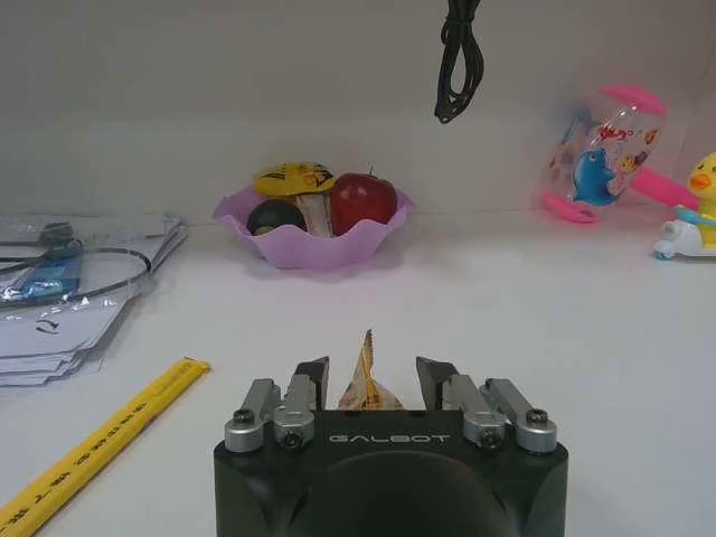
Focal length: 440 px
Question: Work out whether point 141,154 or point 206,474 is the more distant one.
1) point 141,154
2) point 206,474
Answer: 1)

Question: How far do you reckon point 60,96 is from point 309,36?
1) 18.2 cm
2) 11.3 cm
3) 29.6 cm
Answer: 3)

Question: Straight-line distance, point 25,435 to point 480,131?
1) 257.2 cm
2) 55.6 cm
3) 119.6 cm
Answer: 2)

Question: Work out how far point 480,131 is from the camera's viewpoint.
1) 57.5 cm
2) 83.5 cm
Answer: 1)

